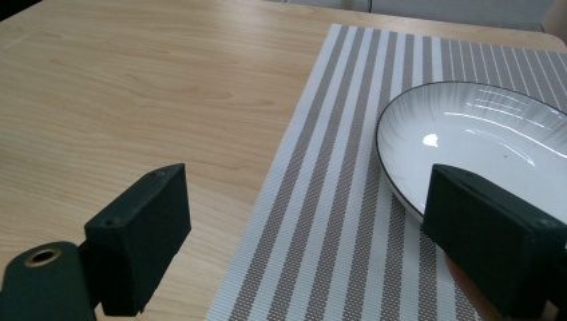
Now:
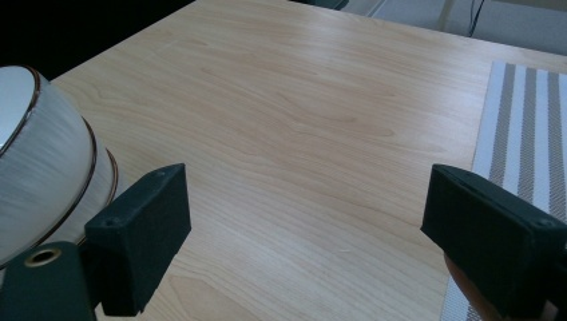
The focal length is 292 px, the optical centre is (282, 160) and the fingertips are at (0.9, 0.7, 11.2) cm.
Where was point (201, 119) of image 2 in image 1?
[43, 108]
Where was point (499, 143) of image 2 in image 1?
[321, 91]
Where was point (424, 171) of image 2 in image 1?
[251, 123]
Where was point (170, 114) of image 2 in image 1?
[10, 107]
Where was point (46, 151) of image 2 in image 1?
out of view
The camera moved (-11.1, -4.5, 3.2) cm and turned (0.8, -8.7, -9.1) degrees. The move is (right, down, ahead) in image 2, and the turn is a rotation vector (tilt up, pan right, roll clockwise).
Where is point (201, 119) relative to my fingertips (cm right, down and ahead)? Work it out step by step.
In image 1: (43, 108)
Lens distortion: small
Without the rotation = (43, 108) rotated by (-0.8, 8.7, 9.1) degrees = (119, 87)
Parallax in x = 119 - 201 = -82 px
Pixels from centre = 119 - 282 = -163 px
Depth = (focal length · move right - pixels from centre · move ahead) / parallax = (292 · (-11.1) - (-163) · 3.2) / (-82) = (-3241.2 - (-521.6)) / (-82) = -2719.6 / (-82) = 33.2 cm
Right of the camera = (x - centre x) · depth / focal length = (201 - 282) · 33.2 / 292 = -9.2 cm
Down from the camera = (y - centre y) · depth / focal length = (119 - 160) · 33.2 / 292 = -4.7 cm
Offset = (right, down, depth) - fingertips = (-9.2, -4.7, 33.2) - (0.9, 0.7, 11.2) = (-10.1, -5.4, 22.0) cm
Is that point where the fingertips would close? no
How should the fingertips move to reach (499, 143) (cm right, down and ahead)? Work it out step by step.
In image 1: (321, 91)
Lens distortion: small
Without the rotation = (321, 91) rotated by (-0.8, 8.7, 9.1) degrees = (378, 104)
Parallax in x = 378 - 499 = -121 px
Pixels from centre = 378 - 282 = 96 px
Depth = (focal length · move right - pixels from centre · move ahead) / parallax = (292 · (-11.1) - 96 · 3.2) / (-121) = (-3241.2 - 307.2) / (-121) = -3548.4 / (-121) = 29.3 cm
Right of the camera ≈ 22.0 cm
Down from the camera ≈ -1.7 cm
Offset = (right, down, depth) - fingertips = (22.0, -1.7, 29.3) - (0.9, 0.7, 11.2) = (21.1, -2.4, 18.1) cm
Is that point where the fingertips would close? no
